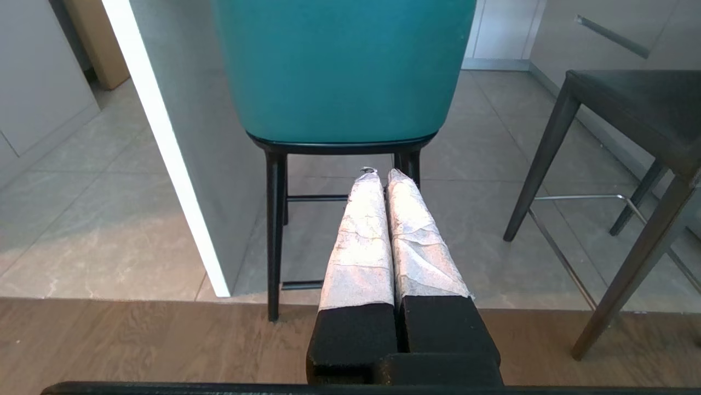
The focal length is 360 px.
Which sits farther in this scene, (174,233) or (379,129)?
(174,233)

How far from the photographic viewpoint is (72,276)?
1.067 m

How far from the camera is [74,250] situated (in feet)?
3.748

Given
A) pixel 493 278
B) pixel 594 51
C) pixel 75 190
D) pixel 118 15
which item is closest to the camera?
pixel 118 15

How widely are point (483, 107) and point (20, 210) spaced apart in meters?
2.167

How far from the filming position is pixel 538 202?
1391 mm

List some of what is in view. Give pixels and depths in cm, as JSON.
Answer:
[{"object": "teal stool", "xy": [342, 66], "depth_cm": 51.4}]

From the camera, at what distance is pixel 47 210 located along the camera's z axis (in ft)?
4.233

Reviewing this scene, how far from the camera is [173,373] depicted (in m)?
0.857

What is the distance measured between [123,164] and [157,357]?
983mm

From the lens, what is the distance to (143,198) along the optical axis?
135.5 centimetres

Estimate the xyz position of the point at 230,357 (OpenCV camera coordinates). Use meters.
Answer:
(-0.310, 0.390, 0.892)

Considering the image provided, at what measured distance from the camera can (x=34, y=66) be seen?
4.946ft

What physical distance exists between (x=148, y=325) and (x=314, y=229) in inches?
22.35

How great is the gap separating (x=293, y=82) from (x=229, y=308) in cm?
71.9

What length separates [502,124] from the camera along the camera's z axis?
1868 millimetres

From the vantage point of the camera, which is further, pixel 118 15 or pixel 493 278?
pixel 493 278

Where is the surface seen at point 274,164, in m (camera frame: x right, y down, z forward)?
(-0.159, -0.079, 0.717)
